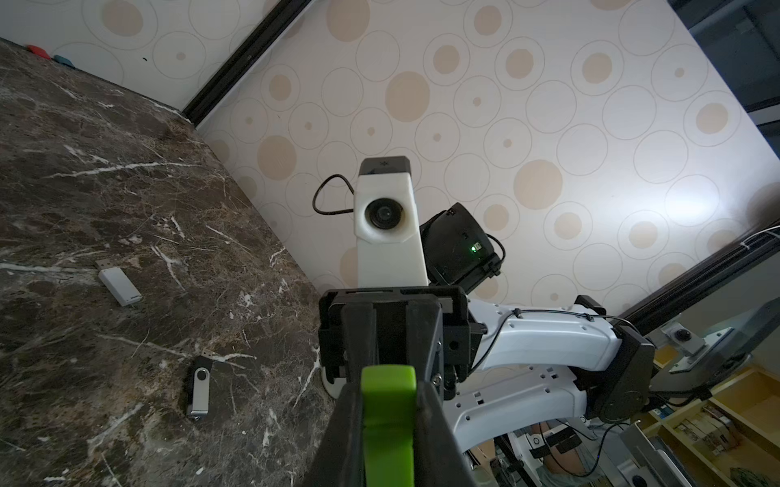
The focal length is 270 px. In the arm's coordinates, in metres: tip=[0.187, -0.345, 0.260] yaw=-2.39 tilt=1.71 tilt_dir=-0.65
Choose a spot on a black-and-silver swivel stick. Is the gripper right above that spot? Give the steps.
Black-and-silver swivel stick: at (199, 391)
Going straight down, the gripper lands: below the picture
Offset right in the picture ≈ -0.016 m
Offset up in the picture ≈ 0.163 m
Picture right, in the arm's axes = (cos(yaw), sin(yaw)) = (cos(-2.39), sin(-2.39)) = (-0.731, -0.683)
Picture up, in the arm's axes = (-sin(yaw), cos(yaw)) = (0.683, -0.731)
Move = offset right * picture right + offset up * picture up = -0.016 * (-0.731, -0.683) + 0.163 * (0.683, -0.731) = (0.123, -0.108) m
Target = tip + move = (0.187, -0.345) + (0.123, -0.108) = (0.310, -0.453) m
Length of the move = sqrt(0.123^2 + (-0.108)^2) = 0.164 m
Lined up (within 0.02 m)? 0.164 >= 0.02, so no
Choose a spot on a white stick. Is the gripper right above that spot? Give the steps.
White stick: at (120, 287)
Going straight down, the gripper lands: below the picture
Offset right in the picture ≈ -0.148 m
Offset up in the picture ≈ 0.190 m
Picture right, in the arm's axes = (cos(yaw), sin(yaw)) = (cos(-2.39), sin(-2.39)) = (-0.731, -0.683)
Picture up, in the arm's axes = (-sin(yaw), cos(yaw)) = (0.683, -0.731)
Move = offset right * picture right + offset up * picture up = -0.148 * (-0.731, -0.683) + 0.190 * (0.683, -0.731) = (0.238, -0.038) m
Target = tip + move = (0.187, -0.345) + (0.238, -0.038) = (0.425, -0.383) m
Length of the move = sqrt(0.238^2 + (-0.038)^2) = 0.241 m
Lined up (within 0.02 m)? 0.241 >= 0.02, so no
